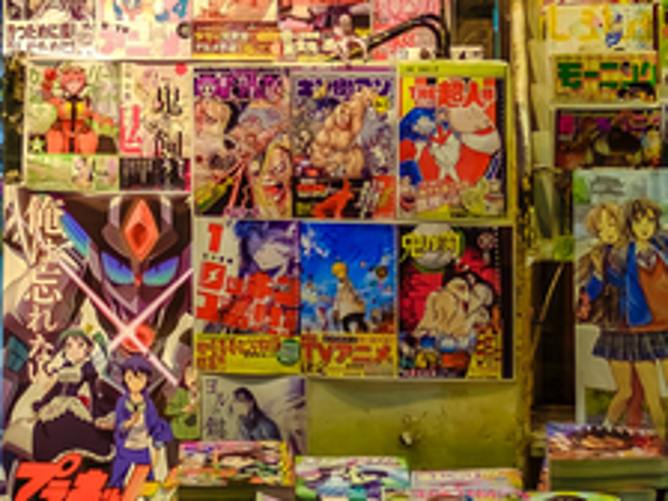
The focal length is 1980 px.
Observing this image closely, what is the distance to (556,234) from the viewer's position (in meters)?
4.26

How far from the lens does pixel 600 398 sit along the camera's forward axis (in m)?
4.20

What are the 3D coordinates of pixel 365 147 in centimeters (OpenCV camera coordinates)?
(7, -23, 443)

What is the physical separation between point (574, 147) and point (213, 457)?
1102 mm

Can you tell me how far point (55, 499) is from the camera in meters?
4.80

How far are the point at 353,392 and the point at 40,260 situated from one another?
830 mm

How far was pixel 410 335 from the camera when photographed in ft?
14.6

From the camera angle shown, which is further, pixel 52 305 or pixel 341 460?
pixel 52 305

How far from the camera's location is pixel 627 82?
429 centimetres

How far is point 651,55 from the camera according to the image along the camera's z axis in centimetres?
429

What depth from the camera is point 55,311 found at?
474cm

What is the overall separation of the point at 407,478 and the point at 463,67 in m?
1.12

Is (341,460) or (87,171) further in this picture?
(87,171)

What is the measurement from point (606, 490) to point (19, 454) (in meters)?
1.69

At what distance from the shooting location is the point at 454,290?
4444 mm

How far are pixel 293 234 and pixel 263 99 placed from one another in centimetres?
31

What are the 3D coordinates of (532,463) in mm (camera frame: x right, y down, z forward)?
(453, 488, 4516)

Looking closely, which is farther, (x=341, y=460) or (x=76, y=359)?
(x=76, y=359)

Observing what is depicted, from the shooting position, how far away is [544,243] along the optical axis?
4.27 m

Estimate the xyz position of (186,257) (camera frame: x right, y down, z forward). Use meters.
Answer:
(-0.35, 0.02, 4.69)

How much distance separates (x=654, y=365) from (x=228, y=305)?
3.24 feet
